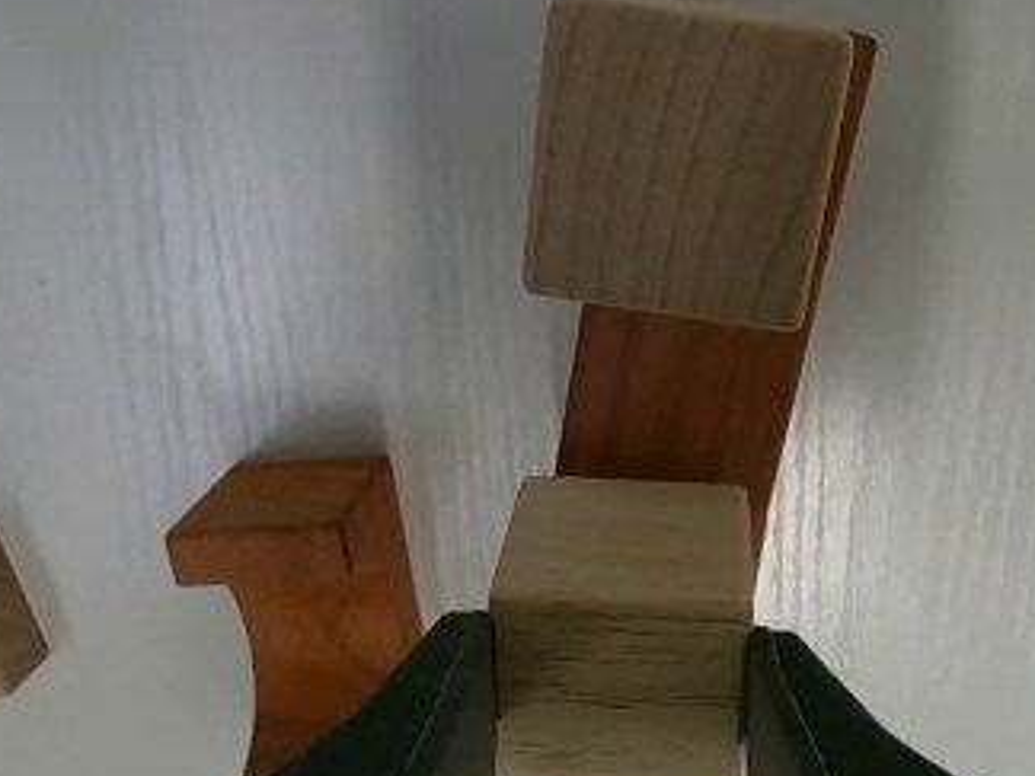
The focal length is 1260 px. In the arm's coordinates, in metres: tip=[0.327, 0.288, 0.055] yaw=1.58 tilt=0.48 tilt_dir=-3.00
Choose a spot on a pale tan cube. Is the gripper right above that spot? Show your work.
Pale tan cube: pixel (621, 601)
Going straight down, the gripper lands at: (616, 657)
Offset right in the image ~ 0.001 m
Offset up in the image ~ 0.011 m
Image right, in the arm's axes = (cos(yaw), sin(yaw)) = (cos(1.58), sin(1.58)) = (-0.009, 1.000)
Image up, in the arm's axes = (-sin(yaw), cos(yaw)) = (-1.000, -0.009)
Move = offset right * image right + offset up * image up = 0.001 * (-0.009, 1.000) + 0.011 * (-1.000, -0.009) = (-0.011, 0.001) m
Goal = tip + move = (0.327, 0.288) + (-0.011, 0.001) = (0.316, 0.289) m
Length of the move = sqrt((-0.011)**2 + 0.001**2) = 0.011 m
Lined up (within 0.02 m)? 0.011 < 0.02, so yes
